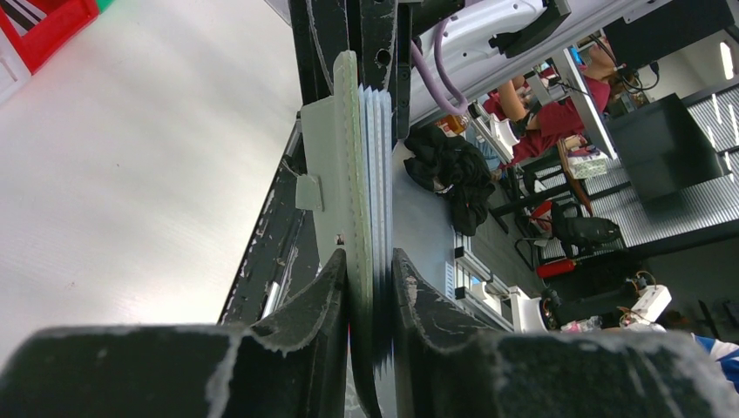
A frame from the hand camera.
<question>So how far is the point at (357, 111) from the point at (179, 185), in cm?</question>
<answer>Around 41.3 cm</answer>
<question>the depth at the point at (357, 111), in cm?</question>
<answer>Around 11.1 cm</answer>
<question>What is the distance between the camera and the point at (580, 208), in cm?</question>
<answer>Around 406.0 cm</answer>
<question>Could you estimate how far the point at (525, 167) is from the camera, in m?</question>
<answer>Around 4.693 m</answer>
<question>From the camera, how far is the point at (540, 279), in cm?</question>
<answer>Around 439.2 cm</answer>
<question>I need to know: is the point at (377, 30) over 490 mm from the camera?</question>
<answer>Nope</answer>
